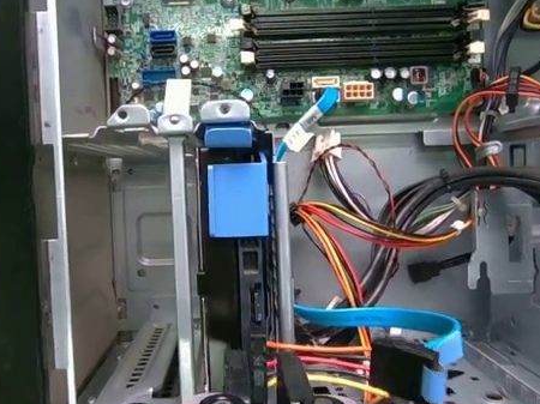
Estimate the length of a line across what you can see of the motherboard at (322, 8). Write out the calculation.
Actual size ≈ 23.1 cm
Edges: (105, 8), (473, 8)
Size in the image = 473 - 105 = 368 px
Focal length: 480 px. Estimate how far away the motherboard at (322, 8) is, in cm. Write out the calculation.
Depth = focal length · actual size / size in the image = 480 · 23.1 / 368 = 30.1 cm
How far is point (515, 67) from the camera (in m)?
0.28
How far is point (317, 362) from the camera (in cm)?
16.9
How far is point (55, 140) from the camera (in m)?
0.16
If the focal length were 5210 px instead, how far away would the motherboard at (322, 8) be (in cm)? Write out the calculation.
Depth = focal length · actual size / size in the image = 5210 · 23.1 / 368 = 327.0 cm
